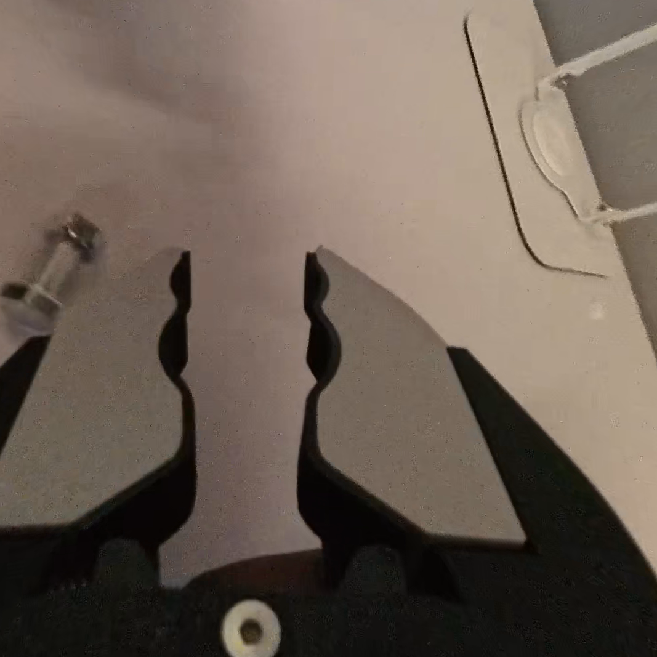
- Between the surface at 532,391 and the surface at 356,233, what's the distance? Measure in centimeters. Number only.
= 16.2
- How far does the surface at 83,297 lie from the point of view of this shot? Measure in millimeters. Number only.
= 146
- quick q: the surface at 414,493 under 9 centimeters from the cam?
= yep
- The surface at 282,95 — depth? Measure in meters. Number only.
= 0.234
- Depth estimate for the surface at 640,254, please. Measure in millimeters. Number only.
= 520
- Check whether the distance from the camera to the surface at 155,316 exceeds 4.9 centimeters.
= yep
